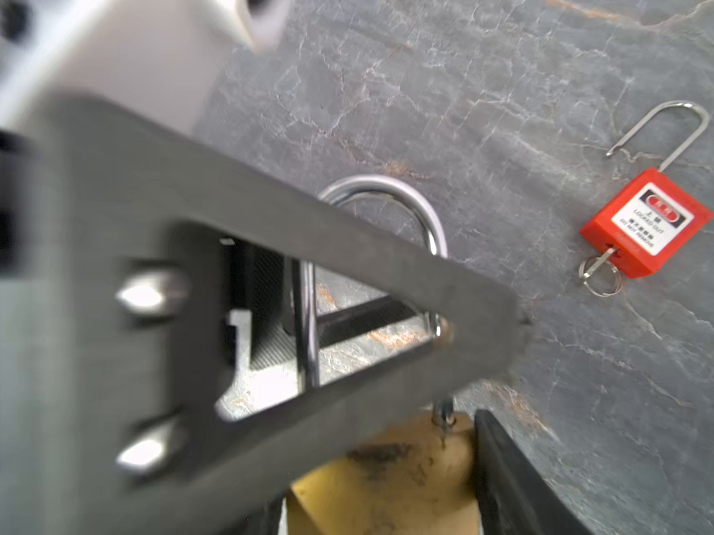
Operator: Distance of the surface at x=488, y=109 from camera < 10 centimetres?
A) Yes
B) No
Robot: B) No
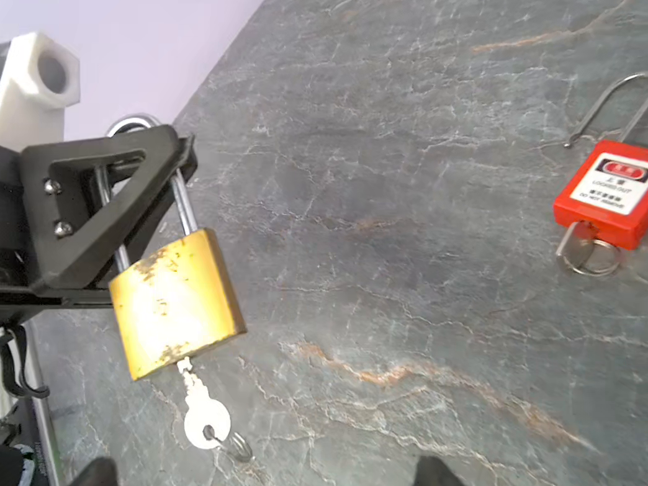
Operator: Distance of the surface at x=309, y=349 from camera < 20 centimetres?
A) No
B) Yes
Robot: A) No
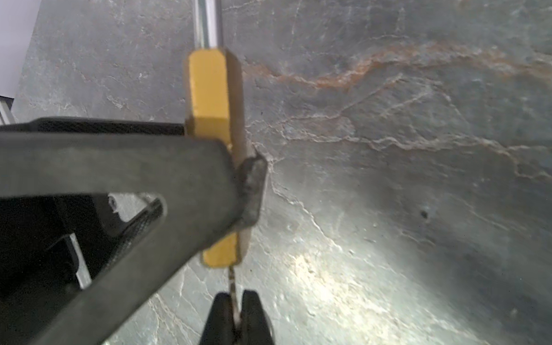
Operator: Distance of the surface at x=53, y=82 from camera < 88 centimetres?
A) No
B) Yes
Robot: B) Yes
